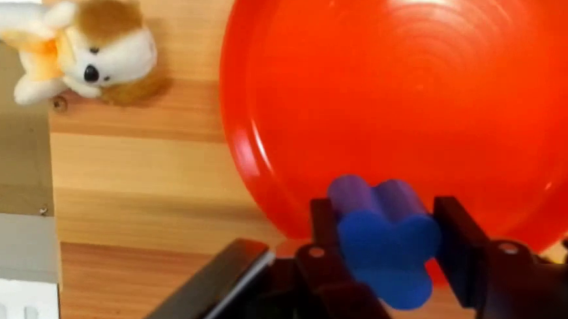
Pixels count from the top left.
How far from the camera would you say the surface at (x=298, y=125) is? ~22.6 centimetres
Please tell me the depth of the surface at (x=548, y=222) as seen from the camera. ~21.1 centimetres
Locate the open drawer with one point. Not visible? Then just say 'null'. null
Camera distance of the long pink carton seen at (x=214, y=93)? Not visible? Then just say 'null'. null
